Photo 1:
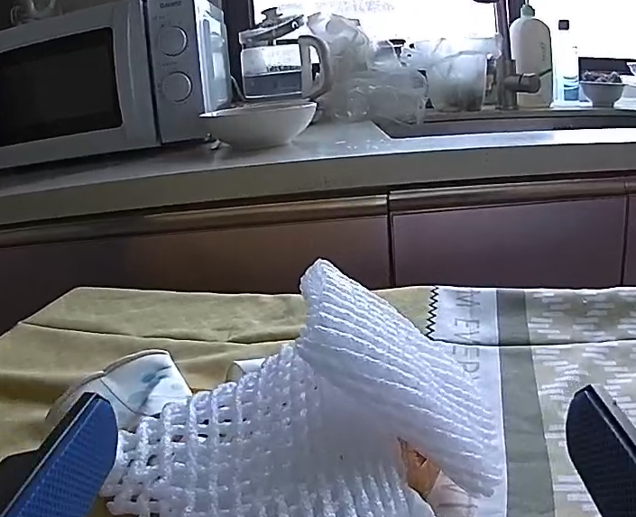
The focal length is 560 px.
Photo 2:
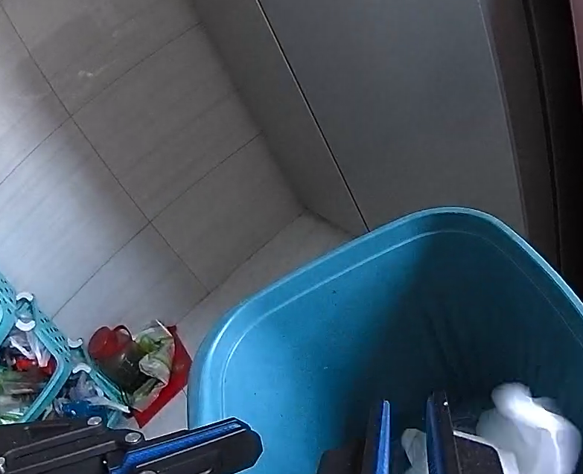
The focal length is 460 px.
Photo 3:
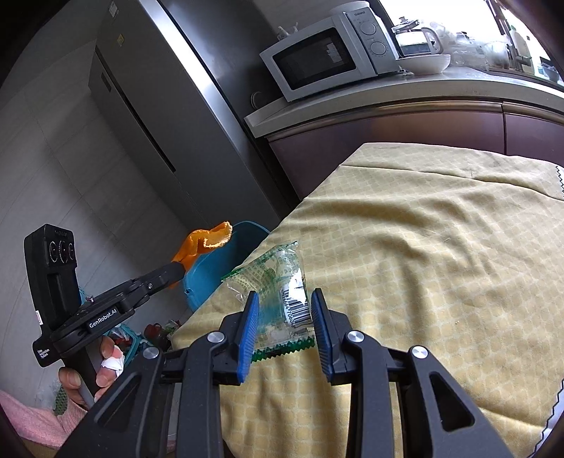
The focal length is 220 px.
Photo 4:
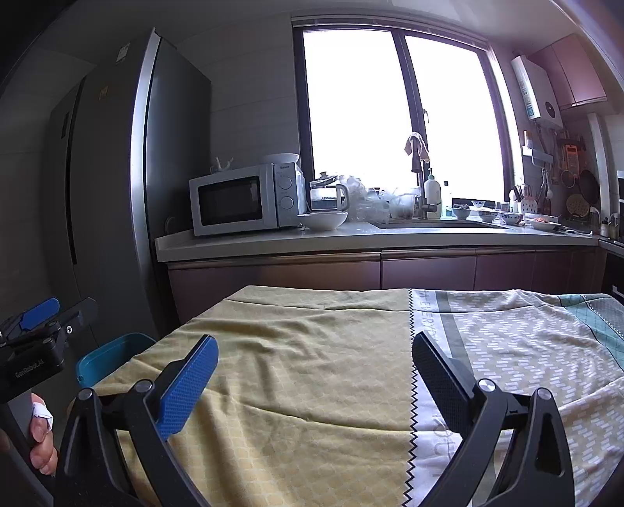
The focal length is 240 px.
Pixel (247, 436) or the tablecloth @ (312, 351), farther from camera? The tablecloth @ (312, 351).
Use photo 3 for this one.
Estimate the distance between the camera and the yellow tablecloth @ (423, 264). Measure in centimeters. 15.3 centimetres.
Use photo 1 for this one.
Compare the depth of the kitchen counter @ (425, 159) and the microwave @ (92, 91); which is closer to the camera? The kitchen counter.
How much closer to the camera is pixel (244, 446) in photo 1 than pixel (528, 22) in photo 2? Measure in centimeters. 26.2 centimetres.
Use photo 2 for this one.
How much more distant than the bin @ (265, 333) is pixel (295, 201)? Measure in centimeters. 124.3 centimetres.
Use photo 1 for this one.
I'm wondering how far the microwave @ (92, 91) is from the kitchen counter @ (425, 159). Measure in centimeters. 55.0 centimetres.
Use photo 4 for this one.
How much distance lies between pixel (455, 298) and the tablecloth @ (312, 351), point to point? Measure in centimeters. 27.9 centimetres.
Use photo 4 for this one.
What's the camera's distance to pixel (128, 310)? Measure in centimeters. 70.0 centimetres.
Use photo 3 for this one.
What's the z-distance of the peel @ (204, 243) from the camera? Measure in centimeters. 18.8 centimetres.
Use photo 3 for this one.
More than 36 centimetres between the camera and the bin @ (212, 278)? Yes.
